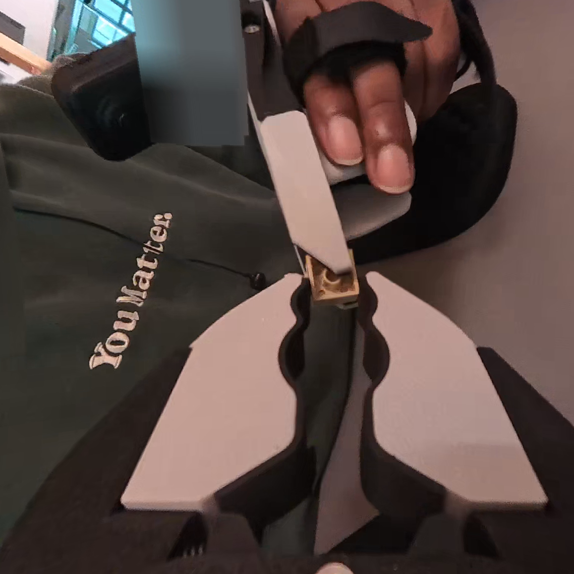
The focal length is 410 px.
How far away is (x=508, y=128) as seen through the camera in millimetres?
255

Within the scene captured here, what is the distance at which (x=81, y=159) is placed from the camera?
328 mm

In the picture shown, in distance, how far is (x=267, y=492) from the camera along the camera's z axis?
6.9 centimetres

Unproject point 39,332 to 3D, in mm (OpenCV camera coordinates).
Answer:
(-140, 27, 252)

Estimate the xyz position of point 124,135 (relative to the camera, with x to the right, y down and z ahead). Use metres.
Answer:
(-0.078, -0.073, 0.215)

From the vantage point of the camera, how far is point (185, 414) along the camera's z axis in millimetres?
79

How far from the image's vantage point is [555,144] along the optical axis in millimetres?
228

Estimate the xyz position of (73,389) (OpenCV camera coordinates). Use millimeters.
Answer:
(-119, 59, 244)

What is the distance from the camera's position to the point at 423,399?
3.04 inches

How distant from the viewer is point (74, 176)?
31.8cm

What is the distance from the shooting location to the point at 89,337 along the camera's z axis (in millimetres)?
259

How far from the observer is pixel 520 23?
0.980 ft
